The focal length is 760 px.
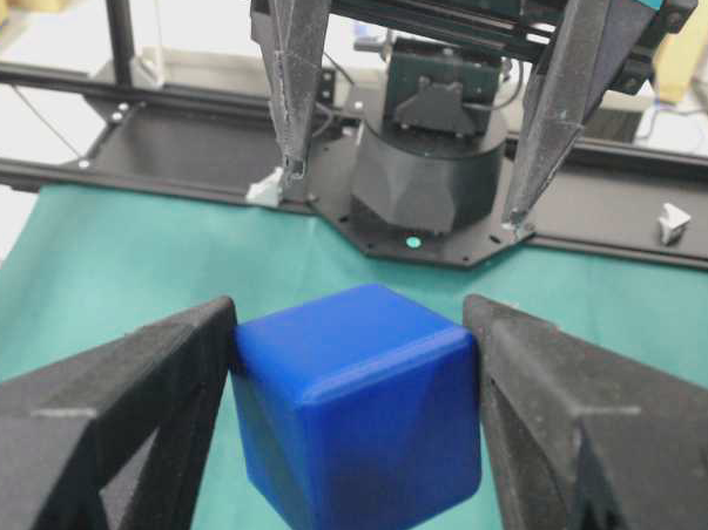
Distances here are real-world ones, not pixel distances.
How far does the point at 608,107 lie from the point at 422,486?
2.698 feet

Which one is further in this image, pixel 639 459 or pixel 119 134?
pixel 119 134

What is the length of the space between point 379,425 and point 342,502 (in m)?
0.015

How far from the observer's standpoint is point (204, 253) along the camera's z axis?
60.0 cm

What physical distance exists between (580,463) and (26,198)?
0.653 meters

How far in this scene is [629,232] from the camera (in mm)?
652

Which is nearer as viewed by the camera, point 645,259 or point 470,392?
point 470,392

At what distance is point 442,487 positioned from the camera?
14.8 centimetres

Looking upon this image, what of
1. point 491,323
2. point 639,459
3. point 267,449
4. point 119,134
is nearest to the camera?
point 639,459

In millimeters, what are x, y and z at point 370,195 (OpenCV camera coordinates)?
(13, -56, 620)

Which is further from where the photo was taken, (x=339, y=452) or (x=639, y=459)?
(x=339, y=452)

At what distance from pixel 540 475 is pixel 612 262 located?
53.7 centimetres

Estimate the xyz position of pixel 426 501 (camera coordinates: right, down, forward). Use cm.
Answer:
(1.4, 4.5, 14.6)

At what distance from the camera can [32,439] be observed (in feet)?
0.268

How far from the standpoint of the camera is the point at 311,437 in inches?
5.04

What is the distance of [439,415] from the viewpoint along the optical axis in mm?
141

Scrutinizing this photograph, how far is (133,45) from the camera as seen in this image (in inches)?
28.94

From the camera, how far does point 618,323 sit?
58.0 centimetres

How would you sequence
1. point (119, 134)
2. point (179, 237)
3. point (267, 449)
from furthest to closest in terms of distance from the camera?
point (119, 134) → point (179, 237) → point (267, 449)

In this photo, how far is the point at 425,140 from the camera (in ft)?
1.927

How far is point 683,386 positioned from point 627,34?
187 millimetres

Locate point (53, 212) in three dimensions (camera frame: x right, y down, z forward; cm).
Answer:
(-24.1, -4.2, 61.3)
